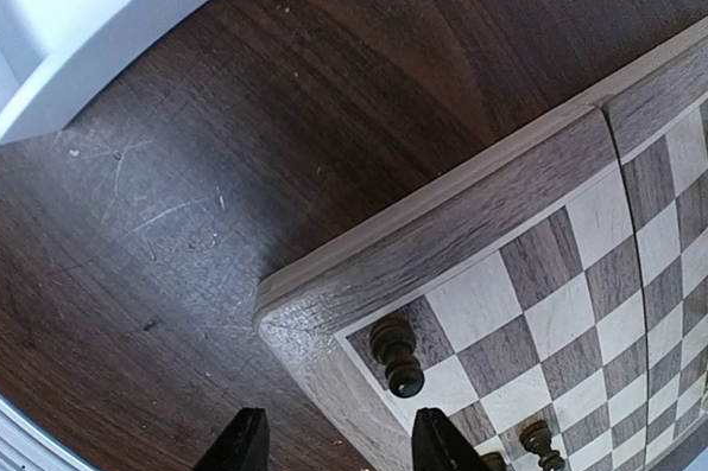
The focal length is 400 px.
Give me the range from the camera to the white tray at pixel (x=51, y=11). About 4.3 in
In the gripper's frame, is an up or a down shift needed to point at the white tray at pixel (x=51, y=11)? Up
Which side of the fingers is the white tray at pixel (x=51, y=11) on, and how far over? Left by 4.1 in
